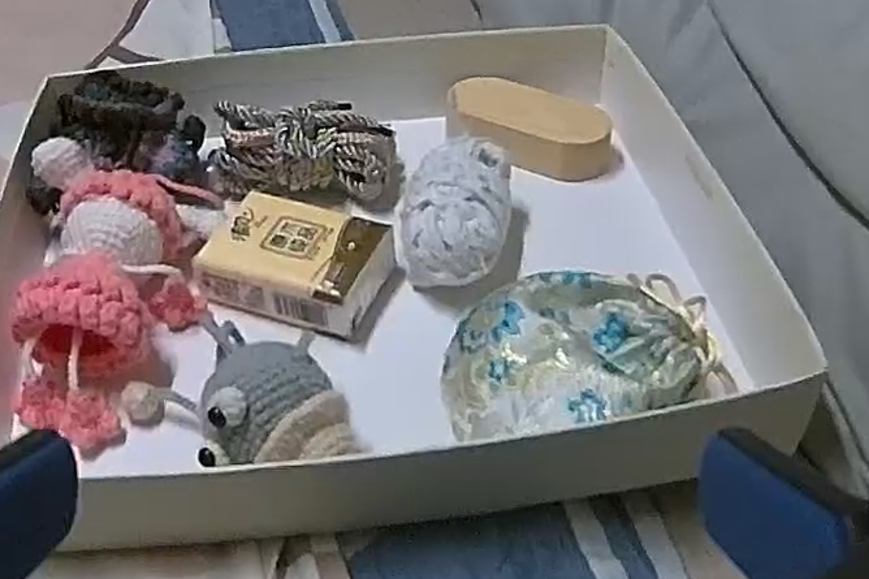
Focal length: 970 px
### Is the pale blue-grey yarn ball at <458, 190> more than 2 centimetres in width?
Yes.

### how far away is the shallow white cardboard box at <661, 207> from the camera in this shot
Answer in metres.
0.475

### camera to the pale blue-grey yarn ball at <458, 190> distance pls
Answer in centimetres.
41.9

